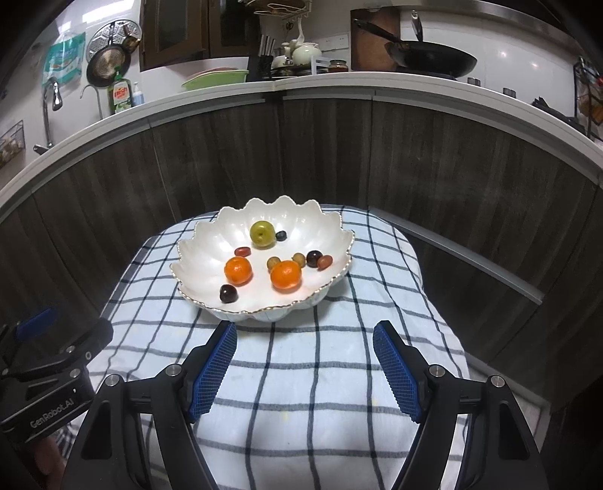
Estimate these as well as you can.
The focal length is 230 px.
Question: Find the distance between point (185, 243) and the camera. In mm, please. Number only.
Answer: 363

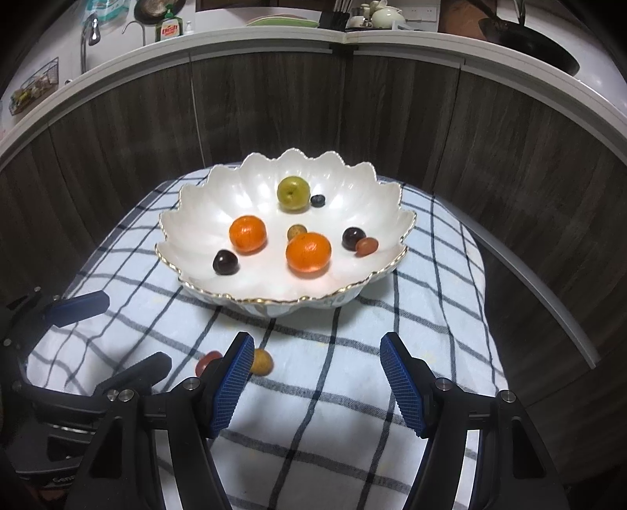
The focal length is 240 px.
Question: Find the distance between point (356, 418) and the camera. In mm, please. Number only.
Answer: 163

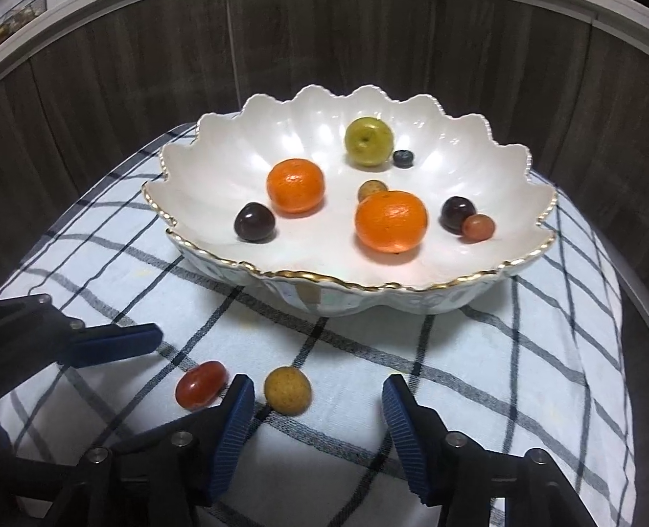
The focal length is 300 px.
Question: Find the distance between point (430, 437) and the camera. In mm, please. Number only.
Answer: 73

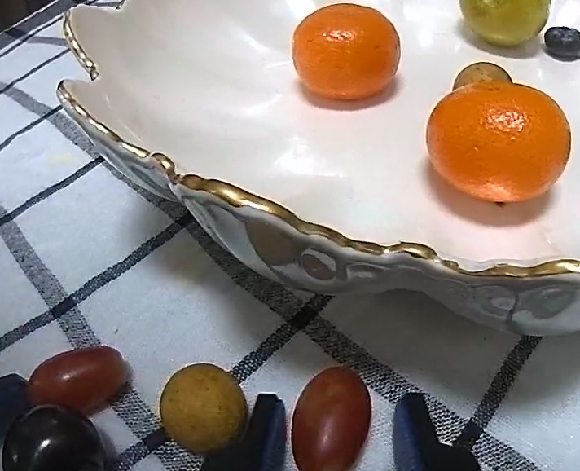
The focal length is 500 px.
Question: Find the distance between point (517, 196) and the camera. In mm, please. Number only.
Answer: 142

